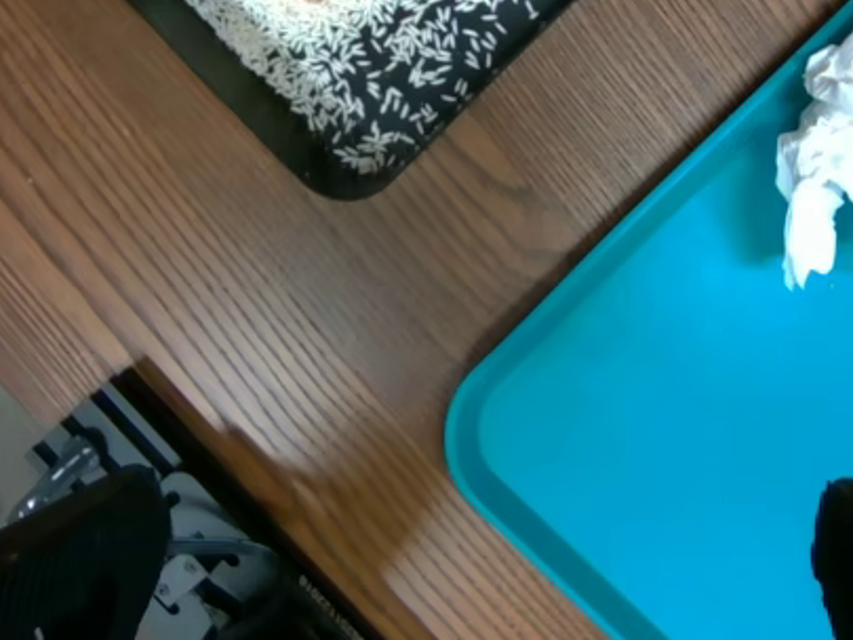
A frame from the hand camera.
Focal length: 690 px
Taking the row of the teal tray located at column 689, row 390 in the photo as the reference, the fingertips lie below it.
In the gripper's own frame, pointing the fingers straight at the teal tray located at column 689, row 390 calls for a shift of 92 mm right and 121 mm down.
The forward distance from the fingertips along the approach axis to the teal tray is 188 mm.
